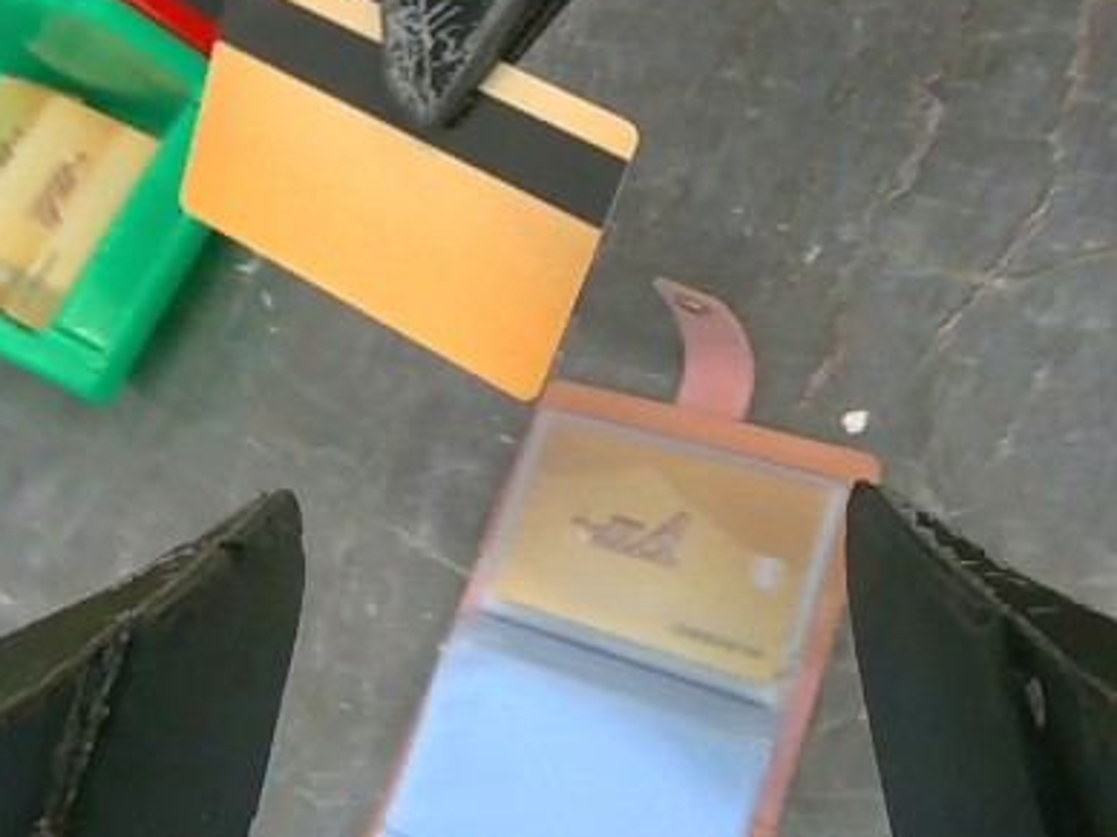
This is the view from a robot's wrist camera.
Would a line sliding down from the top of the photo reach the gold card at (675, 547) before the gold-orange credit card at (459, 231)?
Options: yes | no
no
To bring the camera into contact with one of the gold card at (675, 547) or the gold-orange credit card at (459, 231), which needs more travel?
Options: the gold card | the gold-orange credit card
the gold card
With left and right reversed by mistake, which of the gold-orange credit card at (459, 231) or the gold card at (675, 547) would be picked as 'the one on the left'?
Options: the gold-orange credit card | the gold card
the gold card
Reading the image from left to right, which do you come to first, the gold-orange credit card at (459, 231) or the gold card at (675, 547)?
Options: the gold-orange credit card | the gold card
the gold-orange credit card
